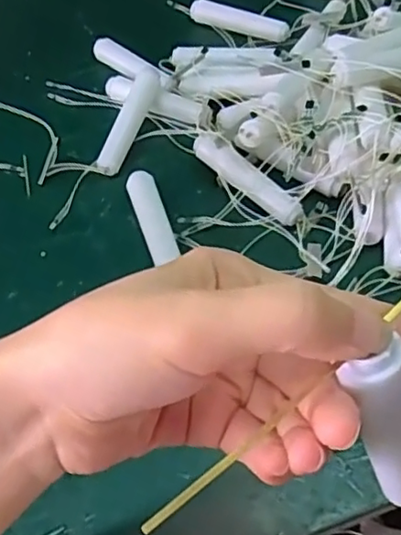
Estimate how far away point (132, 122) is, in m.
0.452
